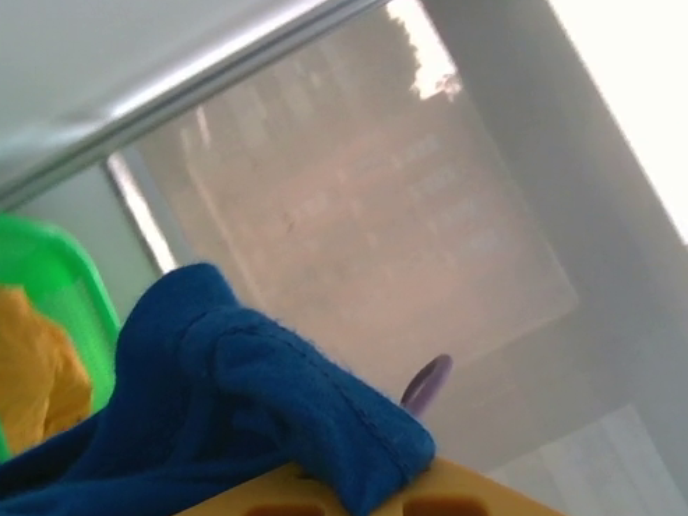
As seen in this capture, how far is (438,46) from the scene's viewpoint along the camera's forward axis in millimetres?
781

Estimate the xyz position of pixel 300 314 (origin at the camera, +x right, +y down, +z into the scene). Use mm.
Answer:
(-64, 84, 814)

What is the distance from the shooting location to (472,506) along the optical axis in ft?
0.229

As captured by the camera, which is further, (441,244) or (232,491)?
(441,244)

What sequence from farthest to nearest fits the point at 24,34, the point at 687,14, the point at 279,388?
the point at 687,14
the point at 24,34
the point at 279,388

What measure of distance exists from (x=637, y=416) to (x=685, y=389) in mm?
76

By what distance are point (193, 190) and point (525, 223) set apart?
1.611 feet

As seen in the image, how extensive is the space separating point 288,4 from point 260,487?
772 mm

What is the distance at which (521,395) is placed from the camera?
778 millimetres

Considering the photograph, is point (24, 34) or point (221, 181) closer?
point (24, 34)

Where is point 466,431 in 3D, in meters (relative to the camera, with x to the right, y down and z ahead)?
(0.178, 0.251, 0.788)

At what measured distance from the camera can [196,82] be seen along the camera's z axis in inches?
29.65

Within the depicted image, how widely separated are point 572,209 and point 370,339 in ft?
1.119

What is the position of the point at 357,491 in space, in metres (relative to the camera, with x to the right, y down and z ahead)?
(0.002, 0.029, 0.068)

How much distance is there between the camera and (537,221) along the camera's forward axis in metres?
0.771

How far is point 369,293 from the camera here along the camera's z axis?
2.628 ft

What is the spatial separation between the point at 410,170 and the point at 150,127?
37.2cm

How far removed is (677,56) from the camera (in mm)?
747

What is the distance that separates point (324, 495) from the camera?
2.83 inches

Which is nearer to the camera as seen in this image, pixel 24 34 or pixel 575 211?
pixel 24 34

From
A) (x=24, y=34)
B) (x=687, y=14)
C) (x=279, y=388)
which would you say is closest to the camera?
(x=279, y=388)

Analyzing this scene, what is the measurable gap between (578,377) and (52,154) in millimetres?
799

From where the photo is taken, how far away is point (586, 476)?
2.519ft
